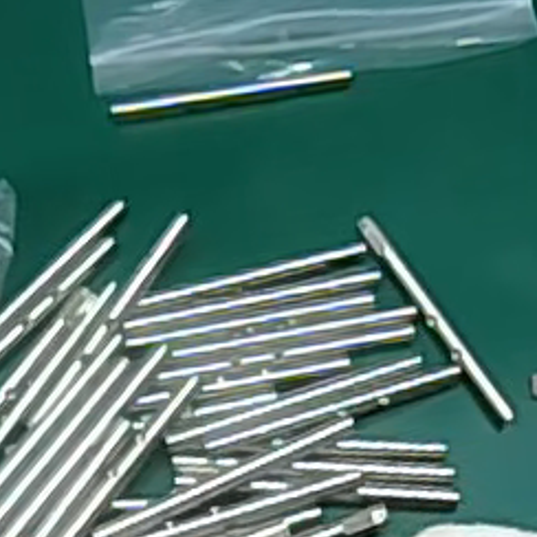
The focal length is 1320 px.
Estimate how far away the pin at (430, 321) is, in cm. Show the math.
Edge pixels: (360, 218), (510, 426)
Real size: about 7.6 cm
Size in the image = sqrt((510 - 360)^2 + (426 - 218)^2) = 256 px
Distance from the camera = focal length * real size / size in the image = 1320 * 7.6 / 256 = 39.2 cm
